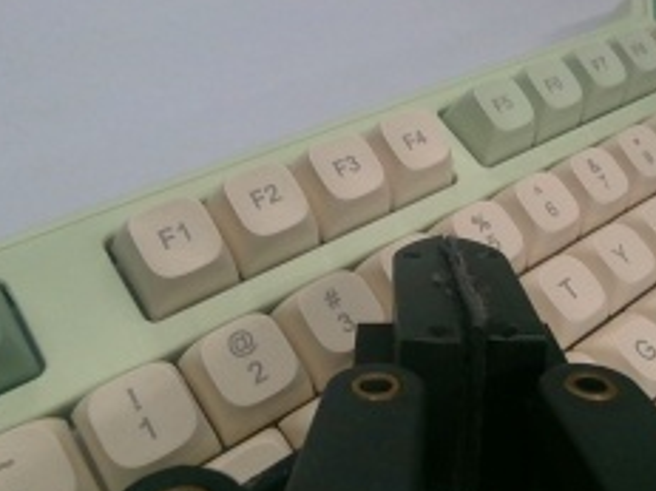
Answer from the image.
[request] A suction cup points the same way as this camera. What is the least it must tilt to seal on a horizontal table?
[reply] 37 deg.
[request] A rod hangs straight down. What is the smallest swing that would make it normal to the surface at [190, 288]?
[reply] 75 deg.
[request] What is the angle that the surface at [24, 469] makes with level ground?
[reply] 7 deg.
